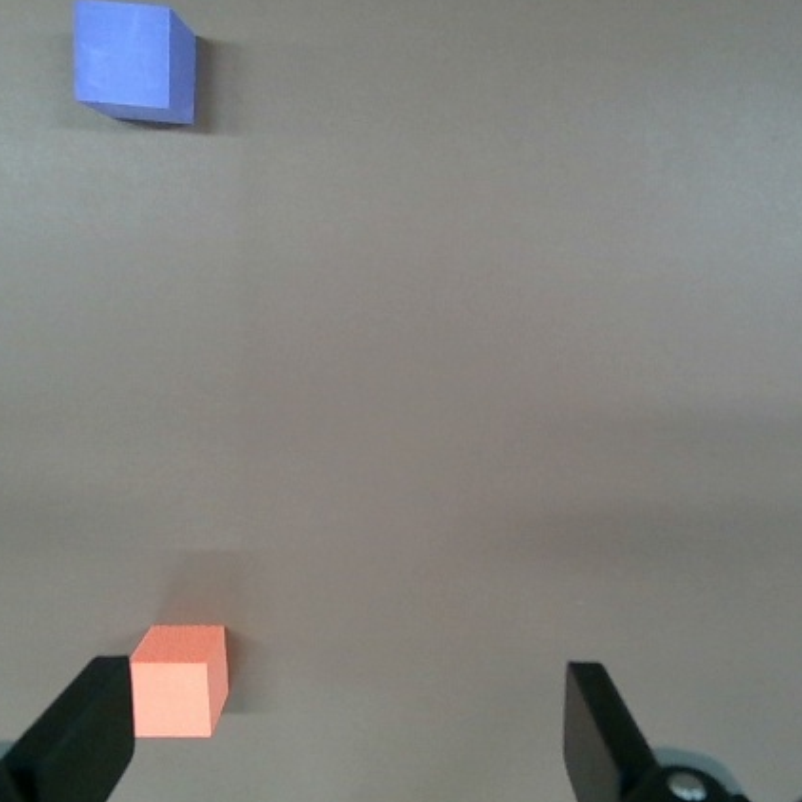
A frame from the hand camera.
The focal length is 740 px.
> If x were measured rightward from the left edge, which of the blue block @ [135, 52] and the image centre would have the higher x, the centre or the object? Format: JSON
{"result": "the centre"}
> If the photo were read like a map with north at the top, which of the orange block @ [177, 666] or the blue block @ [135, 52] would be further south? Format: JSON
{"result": "the orange block"}
